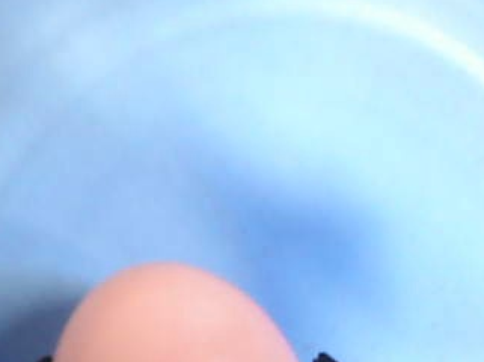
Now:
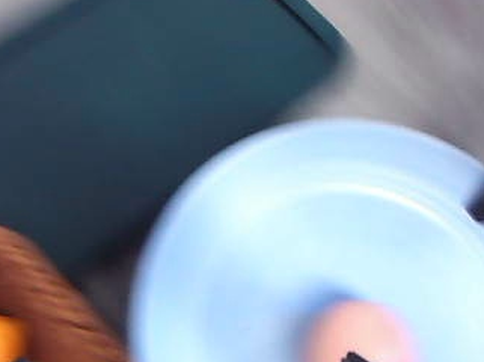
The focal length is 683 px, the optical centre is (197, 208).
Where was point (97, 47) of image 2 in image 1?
out of view
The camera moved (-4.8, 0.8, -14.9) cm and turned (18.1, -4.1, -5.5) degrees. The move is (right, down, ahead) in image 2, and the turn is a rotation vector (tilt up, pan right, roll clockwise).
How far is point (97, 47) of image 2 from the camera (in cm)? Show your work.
Match in image 1: out of view, so can't triangulate
Depth ≈ 45.0 cm
